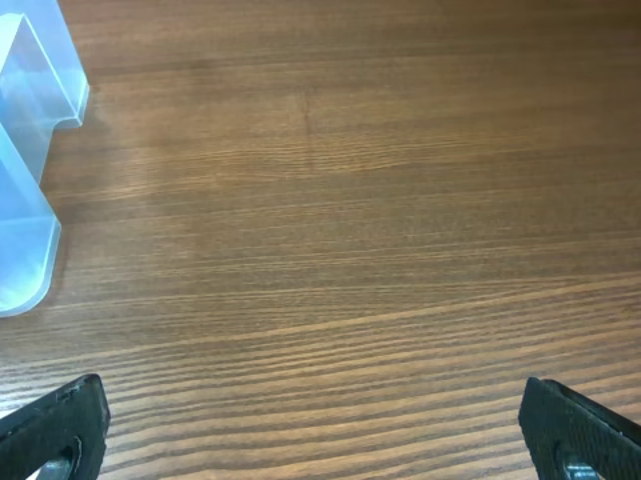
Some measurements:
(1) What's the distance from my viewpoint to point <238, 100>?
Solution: 0.381 metres
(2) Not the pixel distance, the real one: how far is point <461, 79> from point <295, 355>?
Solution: 0.300 metres
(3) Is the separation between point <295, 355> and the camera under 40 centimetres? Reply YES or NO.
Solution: YES
